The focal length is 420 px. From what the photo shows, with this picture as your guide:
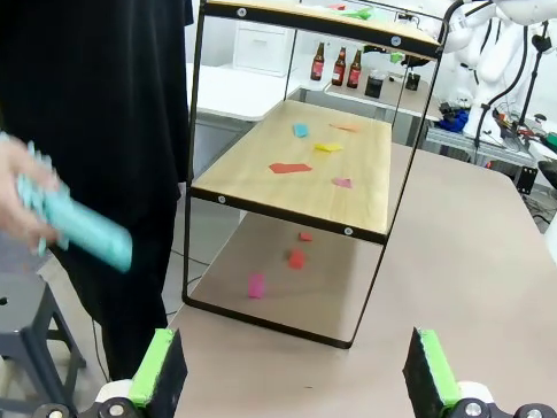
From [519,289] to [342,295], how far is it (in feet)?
1.051

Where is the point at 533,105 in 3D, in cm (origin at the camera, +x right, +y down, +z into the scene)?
(226.0, -93.9, 315.3)

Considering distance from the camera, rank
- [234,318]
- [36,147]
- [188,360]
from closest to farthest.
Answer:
1. [188,360]
2. [234,318]
3. [36,147]

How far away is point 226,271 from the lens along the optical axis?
56.0 centimetres

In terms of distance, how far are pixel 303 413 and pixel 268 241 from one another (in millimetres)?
303

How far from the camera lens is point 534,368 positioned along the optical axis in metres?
0.451

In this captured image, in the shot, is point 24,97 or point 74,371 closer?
point 24,97

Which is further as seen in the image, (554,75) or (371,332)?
(554,75)

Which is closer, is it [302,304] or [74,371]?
[302,304]

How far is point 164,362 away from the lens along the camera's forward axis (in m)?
0.120

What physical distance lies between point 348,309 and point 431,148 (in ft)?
5.805

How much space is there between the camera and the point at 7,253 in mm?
1740

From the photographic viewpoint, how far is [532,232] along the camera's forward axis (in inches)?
31.22

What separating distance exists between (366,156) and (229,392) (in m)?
0.344

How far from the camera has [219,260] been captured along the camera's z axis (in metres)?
0.577

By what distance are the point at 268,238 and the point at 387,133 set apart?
256mm

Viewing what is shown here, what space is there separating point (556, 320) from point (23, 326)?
1188mm

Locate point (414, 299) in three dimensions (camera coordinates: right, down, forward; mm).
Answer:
(191, 127, 558)

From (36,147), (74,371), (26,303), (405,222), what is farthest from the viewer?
(74,371)

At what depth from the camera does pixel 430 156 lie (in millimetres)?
1087

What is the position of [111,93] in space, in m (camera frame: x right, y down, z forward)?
(-0.237, -0.165, 0.547)

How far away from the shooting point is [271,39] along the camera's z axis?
2221mm

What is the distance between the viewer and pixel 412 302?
55.1 centimetres
